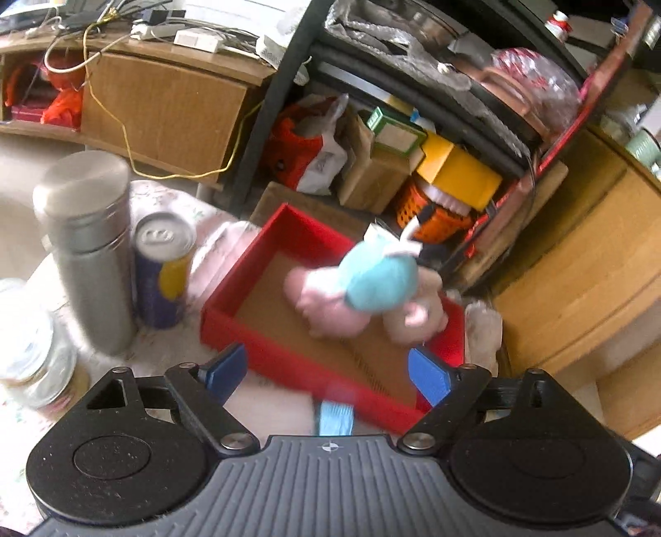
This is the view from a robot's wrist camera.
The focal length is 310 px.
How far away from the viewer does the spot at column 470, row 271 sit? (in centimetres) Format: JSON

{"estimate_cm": 78.0}

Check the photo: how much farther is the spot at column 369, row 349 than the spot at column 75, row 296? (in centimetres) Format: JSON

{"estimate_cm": 21.2}

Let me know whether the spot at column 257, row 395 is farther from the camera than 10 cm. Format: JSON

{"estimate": true}

